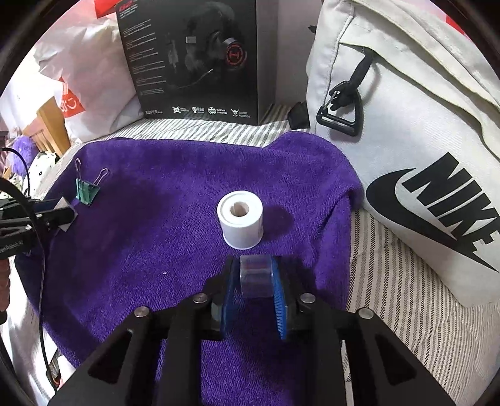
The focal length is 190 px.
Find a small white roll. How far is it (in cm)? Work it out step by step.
Pixel: (240, 209)
Edges: (239, 190), (240, 249)
Size in pixels = sqrt((240 - 239)**2 + (249 - 190)**2) = 59 px
Real size ~ 4.1 cm
Depth = focal length * real size / size in pixels = 190 * 4.1 / 59 = 13.2 cm
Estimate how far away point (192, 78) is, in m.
0.20
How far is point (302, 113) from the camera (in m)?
0.23
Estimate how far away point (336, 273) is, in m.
0.10
